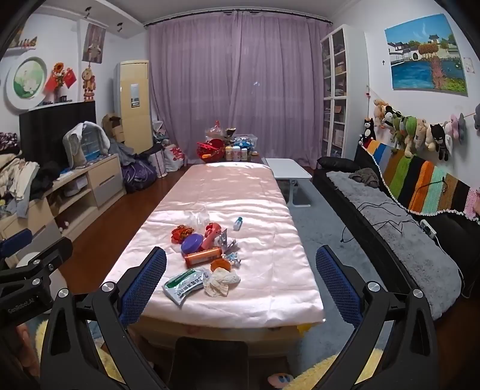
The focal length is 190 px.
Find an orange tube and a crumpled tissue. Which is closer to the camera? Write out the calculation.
Orange tube: at (202, 257), depth ≈ 44.0 cm
Crumpled tissue: at (221, 280), depth ≈ 37.8 cm
Depths: 37.8 < 44.0
Closer: crumpled tissue
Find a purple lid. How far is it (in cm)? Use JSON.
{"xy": [192, 244], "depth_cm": 46.1}
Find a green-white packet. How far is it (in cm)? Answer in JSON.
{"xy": [184, 283], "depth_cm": 36.6}
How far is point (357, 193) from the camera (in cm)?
121.2
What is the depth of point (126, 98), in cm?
177.7
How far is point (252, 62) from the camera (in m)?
2.021
